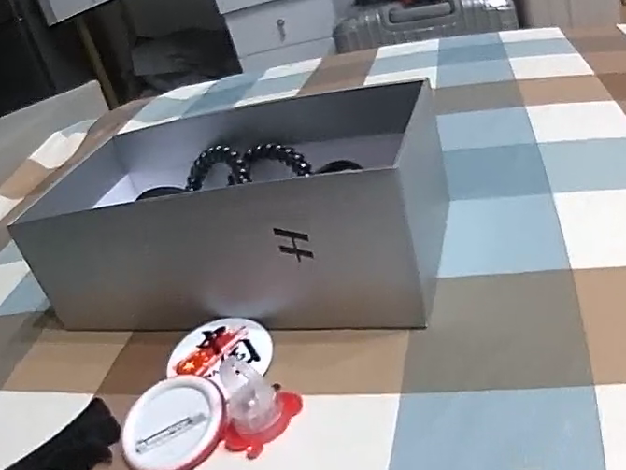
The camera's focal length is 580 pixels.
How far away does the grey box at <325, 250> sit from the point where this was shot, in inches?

7.7 in

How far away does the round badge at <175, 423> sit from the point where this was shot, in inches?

7.7 in

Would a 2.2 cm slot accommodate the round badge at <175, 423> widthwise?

no

